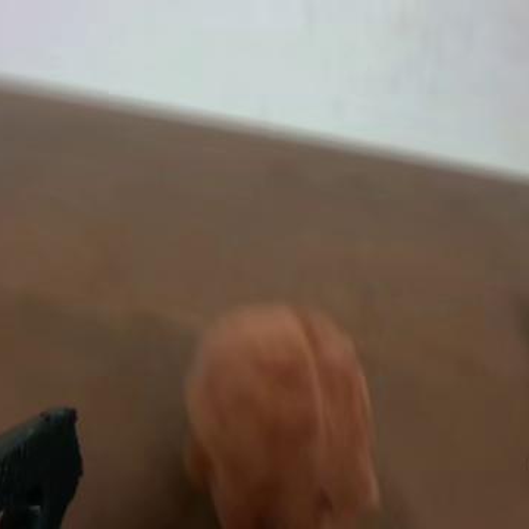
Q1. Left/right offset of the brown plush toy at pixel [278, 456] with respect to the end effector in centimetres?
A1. 0.8 centimetres to the left

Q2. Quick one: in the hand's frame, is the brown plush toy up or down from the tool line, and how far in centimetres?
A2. 7.4 centimetres down

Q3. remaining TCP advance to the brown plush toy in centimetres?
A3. 6.1 centimetres

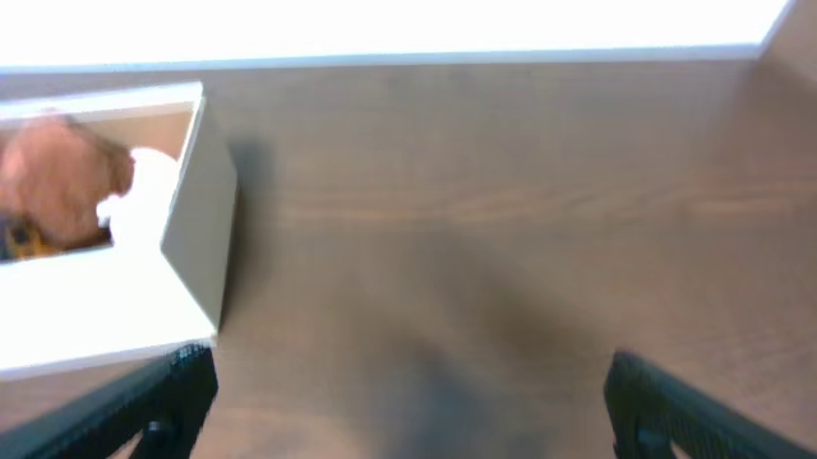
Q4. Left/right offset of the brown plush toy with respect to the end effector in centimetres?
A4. 25.2 centimetres to the left

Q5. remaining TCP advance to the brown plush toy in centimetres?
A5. 22.1 centimetres

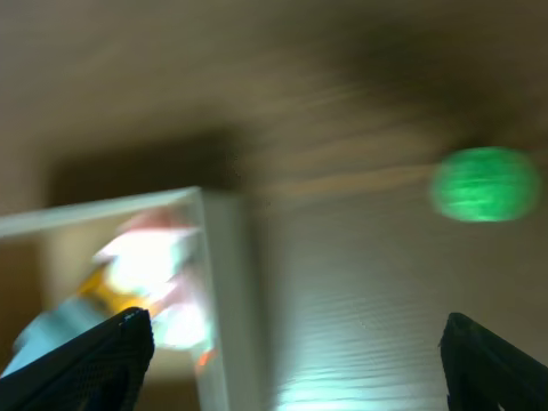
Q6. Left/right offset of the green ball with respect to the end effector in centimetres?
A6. 13.0 centimetres to the right

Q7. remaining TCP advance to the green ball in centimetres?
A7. 16.2 centimetres

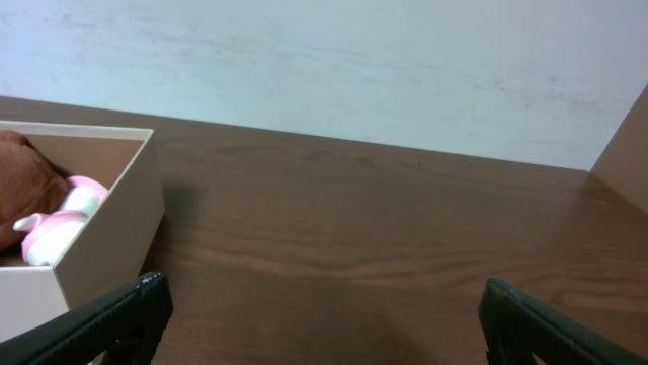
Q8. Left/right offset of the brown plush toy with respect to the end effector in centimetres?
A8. 24.0 centimetres to the left

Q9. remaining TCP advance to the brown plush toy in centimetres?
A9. 17.0 centimetres

